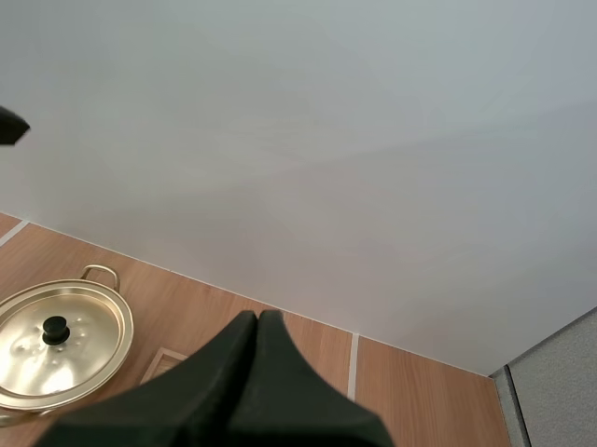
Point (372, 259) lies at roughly 51.4 centimeters from the camera.
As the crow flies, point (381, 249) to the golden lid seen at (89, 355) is 39.1 centimeters.
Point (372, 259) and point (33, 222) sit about 58.3 centimeters from each other.
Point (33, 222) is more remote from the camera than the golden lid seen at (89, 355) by 19.7 centimeters.
